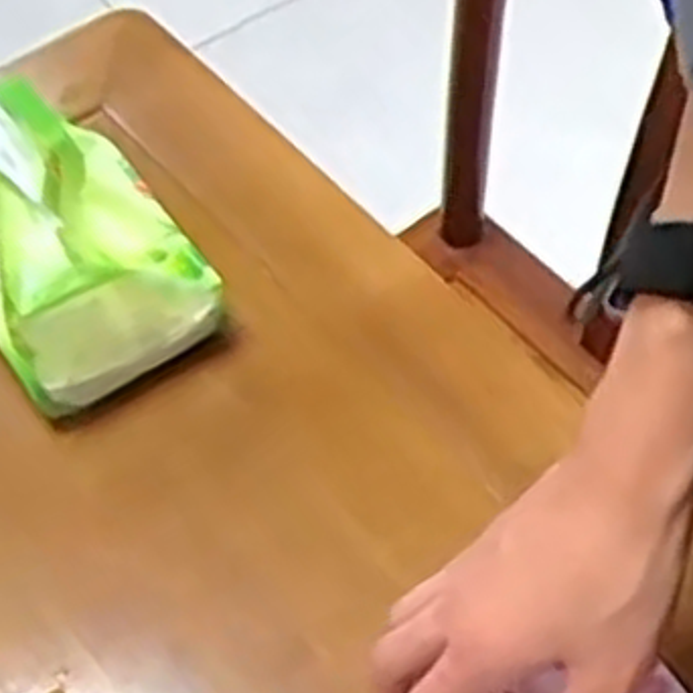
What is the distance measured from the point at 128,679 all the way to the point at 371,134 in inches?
62.26

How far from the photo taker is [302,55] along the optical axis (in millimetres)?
1915

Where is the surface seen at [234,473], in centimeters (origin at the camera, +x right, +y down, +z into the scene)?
(-5.1, 5.7, 61.5)

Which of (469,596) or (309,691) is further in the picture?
(309,691)

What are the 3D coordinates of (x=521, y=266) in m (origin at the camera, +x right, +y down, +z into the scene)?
(0.131, -0.059, 1.033)

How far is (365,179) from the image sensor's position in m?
2.108

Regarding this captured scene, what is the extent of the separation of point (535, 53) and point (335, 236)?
0.319m

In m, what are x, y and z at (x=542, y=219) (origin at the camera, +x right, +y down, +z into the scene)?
(0.149, -0.096, 1.053)

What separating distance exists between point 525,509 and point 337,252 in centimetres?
24.5

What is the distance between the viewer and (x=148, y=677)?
561 mm

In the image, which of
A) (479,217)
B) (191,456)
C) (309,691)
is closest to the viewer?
(309,691)

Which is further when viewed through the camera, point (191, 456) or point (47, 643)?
point (191, 456)

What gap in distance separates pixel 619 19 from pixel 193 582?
0.556 m

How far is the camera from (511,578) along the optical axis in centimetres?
47.0

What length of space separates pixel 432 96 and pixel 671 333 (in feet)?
5.642

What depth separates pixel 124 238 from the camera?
2.157 feet

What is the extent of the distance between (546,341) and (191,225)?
0.389 m

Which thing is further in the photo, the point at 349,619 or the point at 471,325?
the point at 471,325

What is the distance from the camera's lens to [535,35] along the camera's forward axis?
3.060 feet

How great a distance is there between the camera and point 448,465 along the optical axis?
0.611 metres

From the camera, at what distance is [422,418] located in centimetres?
62.4

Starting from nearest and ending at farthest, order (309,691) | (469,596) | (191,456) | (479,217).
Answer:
(469,596), (309,691), (191,456), (479,217)

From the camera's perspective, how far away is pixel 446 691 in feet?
1.562
